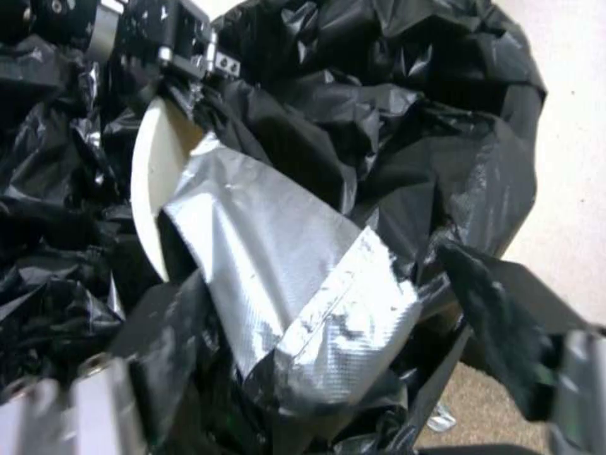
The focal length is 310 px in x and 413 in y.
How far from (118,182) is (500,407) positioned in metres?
0.748

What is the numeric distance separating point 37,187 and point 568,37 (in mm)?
776

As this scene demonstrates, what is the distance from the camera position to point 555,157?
394 millimetres

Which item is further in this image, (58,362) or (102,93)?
(102,93)

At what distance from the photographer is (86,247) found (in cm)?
53.7

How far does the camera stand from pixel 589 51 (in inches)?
13.67

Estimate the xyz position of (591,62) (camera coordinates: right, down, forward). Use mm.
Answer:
(334, -143, 349)

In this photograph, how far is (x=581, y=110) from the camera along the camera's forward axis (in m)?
0.367

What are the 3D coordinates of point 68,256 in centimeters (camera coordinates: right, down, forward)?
(-39.4, 3.6, 51.4)

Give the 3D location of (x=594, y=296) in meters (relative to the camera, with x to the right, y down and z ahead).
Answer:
(0.408, 0.072, 0.422)

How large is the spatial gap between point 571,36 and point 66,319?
720mm

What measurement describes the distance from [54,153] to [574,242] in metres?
0.825

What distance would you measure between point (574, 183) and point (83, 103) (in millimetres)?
823

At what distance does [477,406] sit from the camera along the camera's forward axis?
1.605ft

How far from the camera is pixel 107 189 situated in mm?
604

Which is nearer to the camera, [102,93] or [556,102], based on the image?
[556,102]

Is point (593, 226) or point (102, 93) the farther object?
point (102, 93)

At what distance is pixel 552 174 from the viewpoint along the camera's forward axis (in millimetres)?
402

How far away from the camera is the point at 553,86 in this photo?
1.226 ft

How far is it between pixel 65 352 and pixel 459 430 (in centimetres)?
59.5

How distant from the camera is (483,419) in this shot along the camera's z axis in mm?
474
